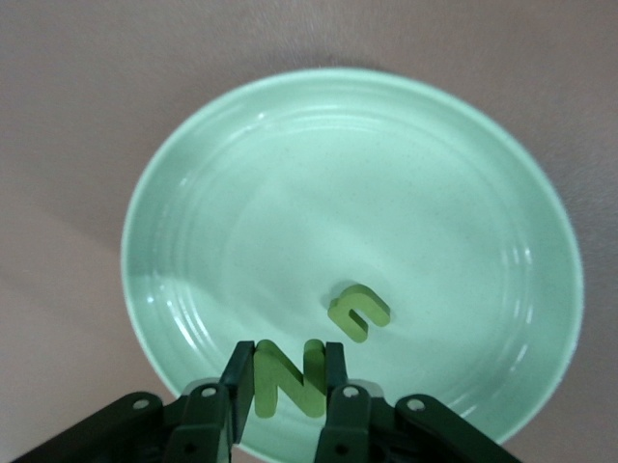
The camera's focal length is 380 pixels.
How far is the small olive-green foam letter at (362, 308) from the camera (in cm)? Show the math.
True span ≈ 2.4 cm
Opposite edges: (342, 329), (376, 295)
Span in pixels = √((376 - 342)² + (329 - 295)²) = 48 px
Depth = focal length · true span / span in pixels = 380 · 2.4 / 48 = 19.0 cm
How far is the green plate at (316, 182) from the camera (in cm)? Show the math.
True span ≈ 18.3 cm
Opposite edges: (128, 211), (581, 277)
Span in pixels = √((581 - 128)² + (277 - 211)²) = 458 px
Depth = focal length · true span / span in pixels = 380 · 18.3 / 458 = 15.2 cm
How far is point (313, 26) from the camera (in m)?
0.15
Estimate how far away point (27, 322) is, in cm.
23.6
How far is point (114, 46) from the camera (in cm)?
16.7
